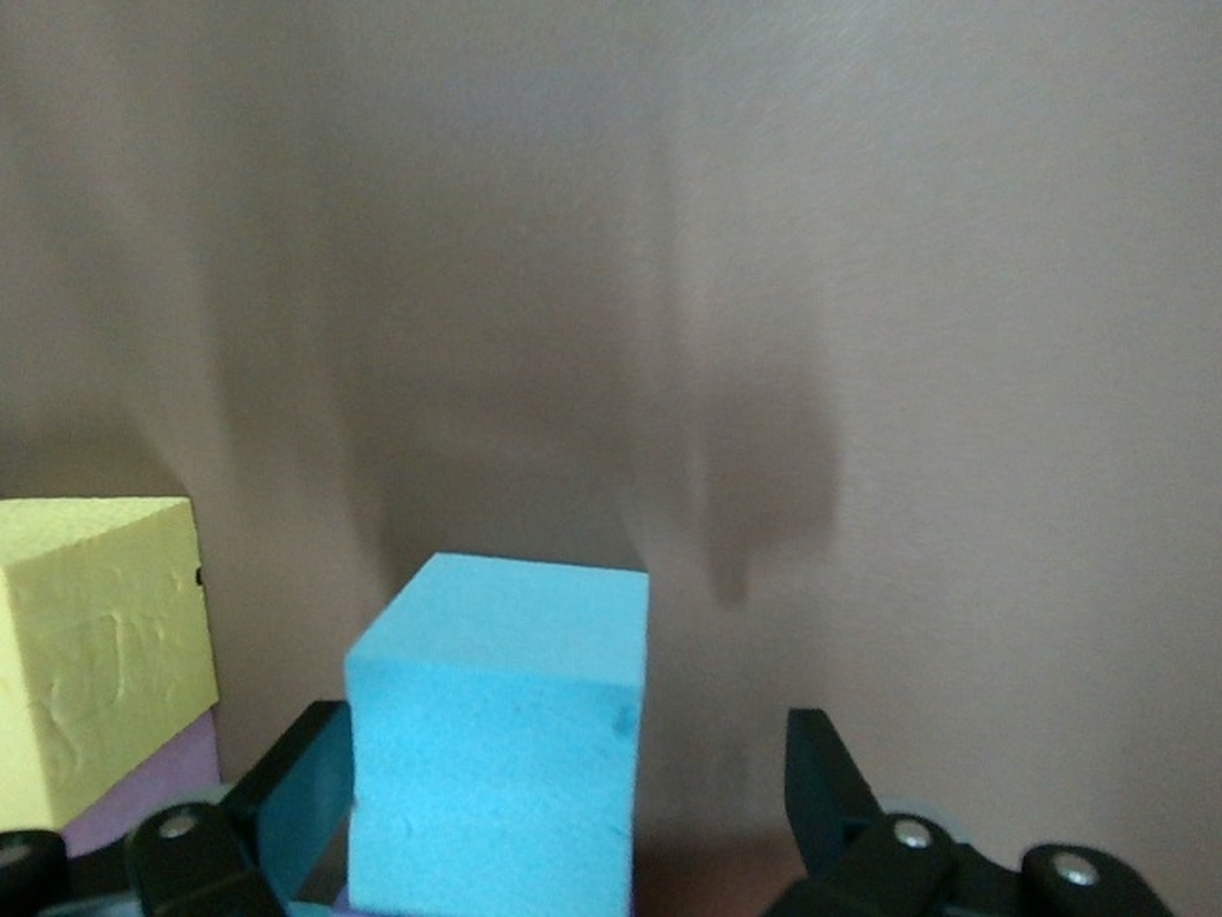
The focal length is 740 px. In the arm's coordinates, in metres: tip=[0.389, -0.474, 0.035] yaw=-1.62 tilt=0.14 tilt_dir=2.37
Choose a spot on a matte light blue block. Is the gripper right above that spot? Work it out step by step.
Matte light blue block: at (501, 747)
Going straight down, the gripper lands at: (570, 746)
Error right in the picture ≈ -0.011 m
Error up in the picture ≈ 0.012 m
Picture right, in the arm's axes = (cos(yaw), sin(yaw)) = (cos(-1.62), sin(-1.62)) = (-0.049, -0.999)
Picture up, in the arm's axes = (-sin(yaw), cos(yaw)) = (0.999, -0.049)
Move = error right * picture right + error up * picture up = -0.011 * (-0.049, -0.999) + 0.012 * (0.999, -0.049) = (0.013, 0.010) m
New position = tip + move = (0.389, -0.474) + (0.013, 0.010) = (0.402, -0.464) m
Distance to move = sqrt(0.013^2 + 0.010^2) = 0.016 m
Lined up (within 0.02 m)? 0.016 < 0.02, so yes
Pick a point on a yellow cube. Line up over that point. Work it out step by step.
Yellow cube: at (102, 652)
Going straight down, the gripper lands at: (570, 746)
Error right in the picture ≈ -0.113 m
Error up in the picture ≈ 0.018 m
Picture right, in the arm's axes = (cos(yaw), sin(yaw)) = (cos(-1.62), sin(-1.62)) = (-0.049, -0.999)
Picture up, in the arm's axes = (-sin(yaw), cos(yaw)) = (0.999, -0.049)
Move = error right * picture right + error up * picture up = -0.113 * (-0.049, -0.999) + 0.018 * (0.999, -0.049) = (0.024, 0.112) m
New position = tip + move = (0.389, -0.474) + (0.024, 0.112) = (0.413, -0.362) m
Distance to move = sqrt(0.024^2 + 0.112^2) = 0.115 m
Lined up to begin with (within 0.02 m)? 0.115 >= 0.02, so no
